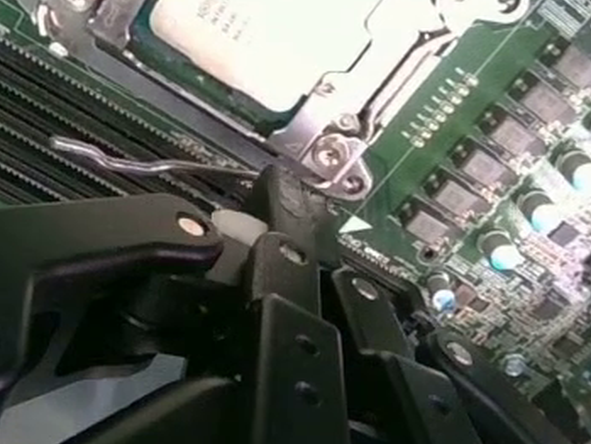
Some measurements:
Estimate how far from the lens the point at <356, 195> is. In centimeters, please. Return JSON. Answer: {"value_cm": 18.1}
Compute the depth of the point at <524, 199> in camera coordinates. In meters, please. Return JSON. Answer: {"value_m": 0.186}
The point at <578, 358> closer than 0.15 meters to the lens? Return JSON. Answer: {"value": false}
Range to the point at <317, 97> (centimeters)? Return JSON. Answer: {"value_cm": 16.1}
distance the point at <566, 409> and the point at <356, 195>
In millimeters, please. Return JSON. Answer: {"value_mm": 101}
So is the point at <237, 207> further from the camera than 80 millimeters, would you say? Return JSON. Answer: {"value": true}
